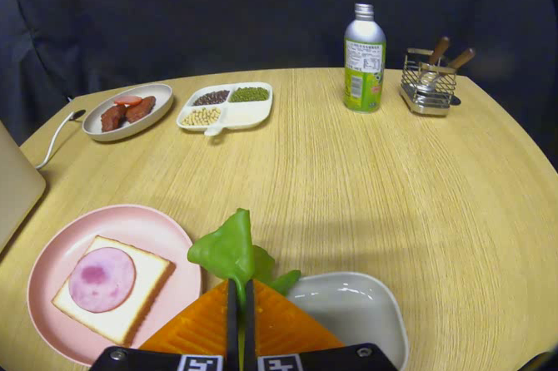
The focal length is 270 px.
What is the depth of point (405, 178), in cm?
27.9
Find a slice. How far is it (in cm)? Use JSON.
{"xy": [114, 322], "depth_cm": 18.1}
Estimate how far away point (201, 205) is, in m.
0.30
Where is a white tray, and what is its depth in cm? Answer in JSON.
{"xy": [244, 114], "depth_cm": 42.4}
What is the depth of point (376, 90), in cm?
35.2
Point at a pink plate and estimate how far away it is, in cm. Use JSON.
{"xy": [132, 225], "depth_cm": 27.5}
